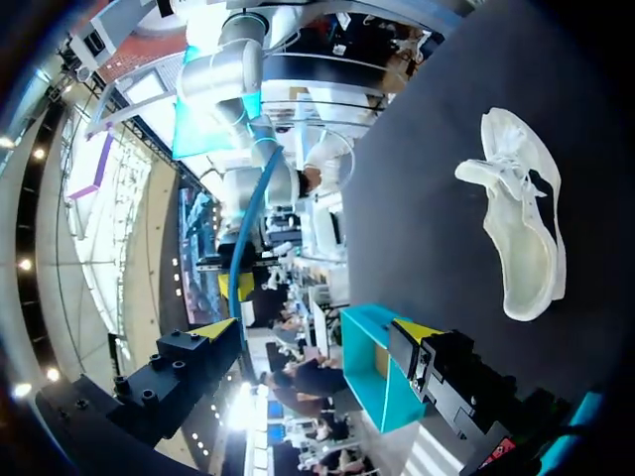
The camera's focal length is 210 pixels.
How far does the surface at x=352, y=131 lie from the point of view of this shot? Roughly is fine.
201 centimetres.

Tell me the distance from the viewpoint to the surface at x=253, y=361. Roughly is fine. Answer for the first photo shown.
584 centimetres.

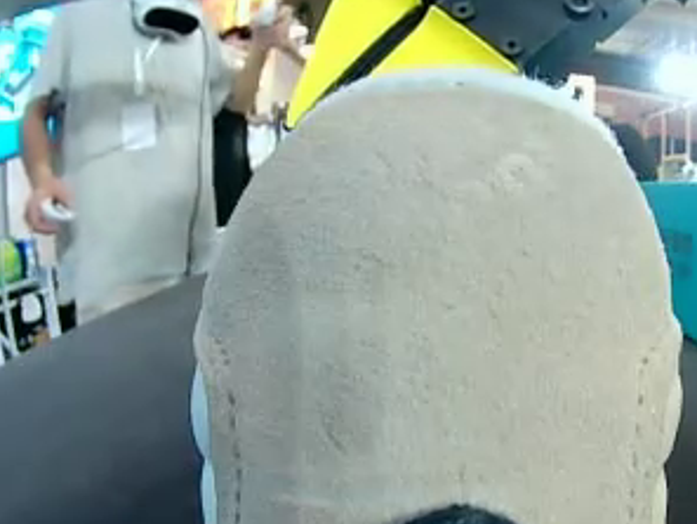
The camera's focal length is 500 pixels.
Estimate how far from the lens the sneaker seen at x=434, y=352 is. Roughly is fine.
5 centimetres.

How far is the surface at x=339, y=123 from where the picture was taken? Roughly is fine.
6 centimetres.

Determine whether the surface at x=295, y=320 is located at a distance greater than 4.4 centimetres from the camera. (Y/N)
Y.

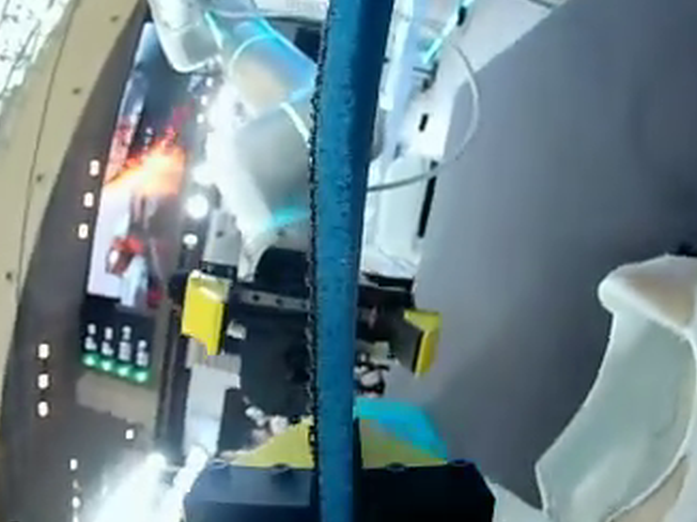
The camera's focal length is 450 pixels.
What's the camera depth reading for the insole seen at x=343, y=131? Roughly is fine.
6 centimetres.

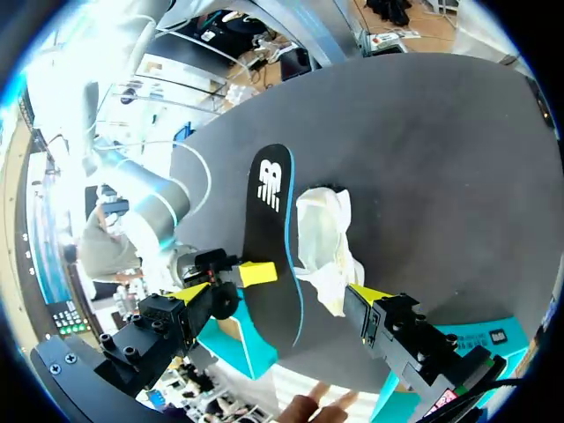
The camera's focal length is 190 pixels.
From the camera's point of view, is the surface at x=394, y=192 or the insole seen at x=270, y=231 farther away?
The surface at x=394, y=192.

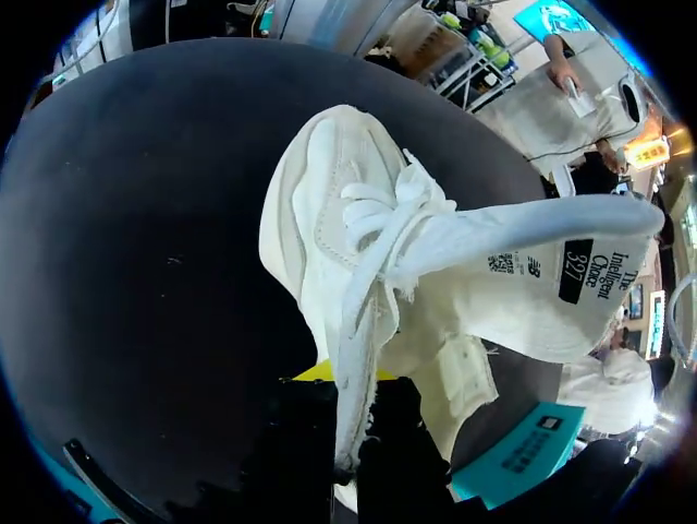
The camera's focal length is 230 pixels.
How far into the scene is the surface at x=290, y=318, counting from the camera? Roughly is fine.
17 centimetres.

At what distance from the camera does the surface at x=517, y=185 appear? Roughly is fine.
38 centimetres.

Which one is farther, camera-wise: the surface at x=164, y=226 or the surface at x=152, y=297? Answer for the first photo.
The surface at x=164, y=226.

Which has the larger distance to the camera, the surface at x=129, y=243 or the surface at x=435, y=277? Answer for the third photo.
The surface at x=129, y=243.

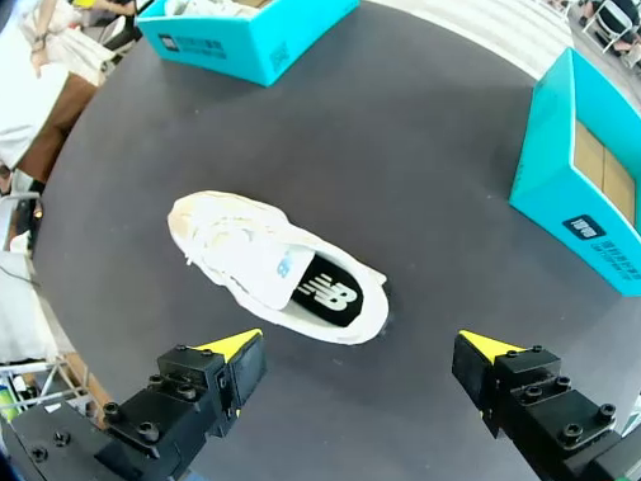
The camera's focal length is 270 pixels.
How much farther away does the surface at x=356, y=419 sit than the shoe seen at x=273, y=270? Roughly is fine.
6 centimetres.

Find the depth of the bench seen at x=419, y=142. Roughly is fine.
34 centimetres.

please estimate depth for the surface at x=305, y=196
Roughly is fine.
34 centimetres.

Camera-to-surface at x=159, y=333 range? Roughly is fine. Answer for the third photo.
657 centimetres.

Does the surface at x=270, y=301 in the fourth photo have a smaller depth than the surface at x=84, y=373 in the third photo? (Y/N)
Y.

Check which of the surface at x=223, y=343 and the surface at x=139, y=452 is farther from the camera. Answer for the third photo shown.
The surface at x=139, y=452.

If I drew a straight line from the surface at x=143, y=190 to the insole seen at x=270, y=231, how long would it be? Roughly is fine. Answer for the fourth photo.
32 centimetres.

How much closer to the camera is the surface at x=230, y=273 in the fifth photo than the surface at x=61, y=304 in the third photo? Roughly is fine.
566 centimetres.

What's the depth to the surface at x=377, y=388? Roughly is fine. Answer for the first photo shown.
60 centimetres.

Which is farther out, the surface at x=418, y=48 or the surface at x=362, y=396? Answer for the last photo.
The surface at x=418, y=48.

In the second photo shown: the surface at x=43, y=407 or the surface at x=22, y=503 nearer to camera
The surface at x=22, y=503.

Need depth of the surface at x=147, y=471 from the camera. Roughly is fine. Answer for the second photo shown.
20 centimetres.

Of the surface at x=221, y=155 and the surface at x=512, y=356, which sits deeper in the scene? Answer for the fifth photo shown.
The surface at x=512, y=356.

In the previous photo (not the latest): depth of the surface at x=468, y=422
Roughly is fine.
23 centimetres.

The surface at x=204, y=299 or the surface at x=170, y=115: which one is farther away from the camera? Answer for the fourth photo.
The surface at x=170, y=115.

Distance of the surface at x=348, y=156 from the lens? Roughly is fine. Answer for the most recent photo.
35 centimetres.

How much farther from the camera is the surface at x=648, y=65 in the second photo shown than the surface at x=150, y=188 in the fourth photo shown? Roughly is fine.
442 centimetres.

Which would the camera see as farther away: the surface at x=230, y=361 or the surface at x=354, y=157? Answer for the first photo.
The surface at x=354, y=157.

